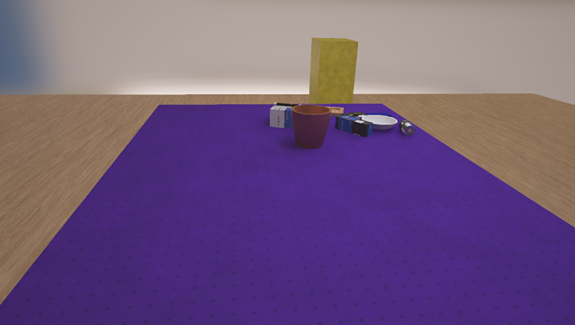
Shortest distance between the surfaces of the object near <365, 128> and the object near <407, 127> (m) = 0.07
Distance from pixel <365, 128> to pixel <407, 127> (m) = 0.10
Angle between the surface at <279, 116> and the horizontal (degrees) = 90
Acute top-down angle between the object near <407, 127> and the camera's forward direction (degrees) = 1
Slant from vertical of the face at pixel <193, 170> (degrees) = 90
